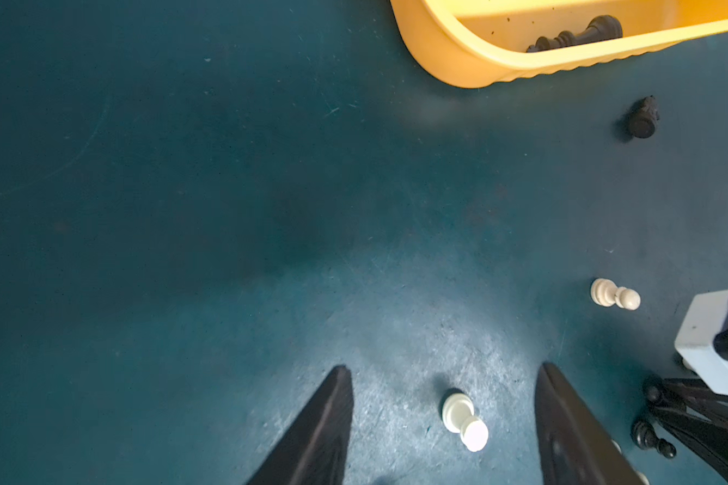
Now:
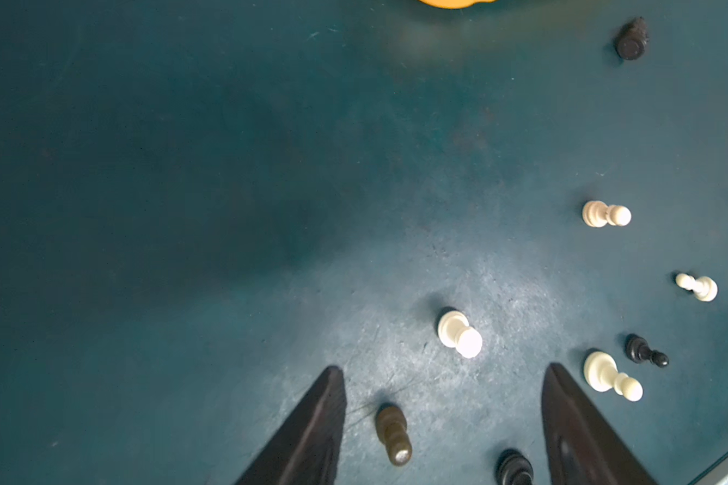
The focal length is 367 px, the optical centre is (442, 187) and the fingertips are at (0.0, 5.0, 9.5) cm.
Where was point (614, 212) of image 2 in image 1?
[623, 295]
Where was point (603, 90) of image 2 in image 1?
[613, 166]
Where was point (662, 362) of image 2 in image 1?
[669, 453]
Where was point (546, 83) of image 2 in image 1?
[558, 159]
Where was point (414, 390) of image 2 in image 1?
[415, 477]
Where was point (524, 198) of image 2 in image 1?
[532, 276]
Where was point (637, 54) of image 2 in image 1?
[648, 133]
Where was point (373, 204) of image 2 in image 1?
[383, 280]
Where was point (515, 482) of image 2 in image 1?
out of view
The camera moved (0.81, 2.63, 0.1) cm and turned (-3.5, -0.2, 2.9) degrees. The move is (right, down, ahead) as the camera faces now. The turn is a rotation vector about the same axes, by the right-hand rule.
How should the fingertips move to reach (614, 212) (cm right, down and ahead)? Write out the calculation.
Match in image 1: (623, 295)
Lens distortion: small, but non-square pixels can throw off triangulation
Depth by eye ≈ 21.5 cm
Right of the camera = (x - centre x) · depth / focal length = (614 - 442) · 21.5 / 367 = 10.1 cm
Down from the camera = (y - centre y) · depth / focal length = (212 - 187) · 21.5 / 367 = 1.5 cm
From the fingertips = (right, down, depth) - fingertips = (10.1, 1.5, 21.5) - (0.0, 5.0, 9.5) = (10.1, -3.5, 12.0) cm
If I closed now, would that point be between the fingertips? no
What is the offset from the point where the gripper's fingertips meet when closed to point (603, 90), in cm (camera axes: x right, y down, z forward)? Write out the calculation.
Match in image 1: (613, 166)
Lens distortion: small, but non-square pixels can throw off triangulation
Depth by eye ≈ 24.3 cm
Right of the camera ≈ 10.7 cm
Down from the camera ≈ -6.0 cm
From the fingertips = (right, down, depth) - fingertips = (10.7, -6.0, 24.3) - (0.0, 5.0, 9.5) = (10.7, -11.0, 14.8) cm
If I closed now, would that point be between the fingertips? no
